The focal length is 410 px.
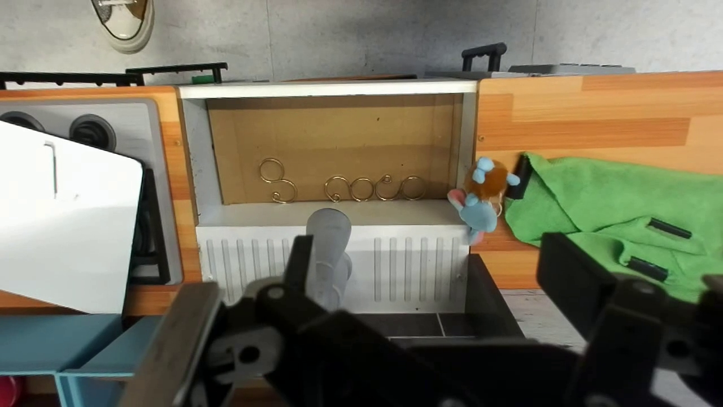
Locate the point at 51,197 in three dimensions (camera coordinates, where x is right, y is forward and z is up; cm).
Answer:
(-32.3, 43.2, 0.7)

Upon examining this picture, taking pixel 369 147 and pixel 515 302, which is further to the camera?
pixel 369 147

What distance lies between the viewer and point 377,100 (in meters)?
0.51

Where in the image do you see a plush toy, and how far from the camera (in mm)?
(480, 214), 430 mm

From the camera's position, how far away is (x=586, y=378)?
0.08m

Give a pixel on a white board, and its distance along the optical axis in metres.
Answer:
[62,214], 0.437 metres

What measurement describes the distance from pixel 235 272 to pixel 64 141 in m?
0.22

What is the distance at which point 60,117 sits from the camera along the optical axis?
1.420 feet

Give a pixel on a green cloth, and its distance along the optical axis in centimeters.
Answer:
(610,214), 44.7 centimeters

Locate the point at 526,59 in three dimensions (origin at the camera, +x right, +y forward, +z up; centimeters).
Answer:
(36.5, 91.7, 32.1)

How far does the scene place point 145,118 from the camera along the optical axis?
429mm

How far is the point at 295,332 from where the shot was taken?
9.5 centimetres

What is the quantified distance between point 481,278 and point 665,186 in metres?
0.22

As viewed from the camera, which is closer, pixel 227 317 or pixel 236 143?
pixel 227 317

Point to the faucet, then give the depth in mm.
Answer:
(329, 236), 305 mm

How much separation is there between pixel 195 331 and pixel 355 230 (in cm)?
37.0

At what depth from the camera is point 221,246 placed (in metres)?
0.47

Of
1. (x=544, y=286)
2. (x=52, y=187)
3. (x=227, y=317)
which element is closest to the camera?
(x=227, y=317)

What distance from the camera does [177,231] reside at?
465 mm

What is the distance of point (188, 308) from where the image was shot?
0.10m

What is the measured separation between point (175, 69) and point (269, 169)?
397mm
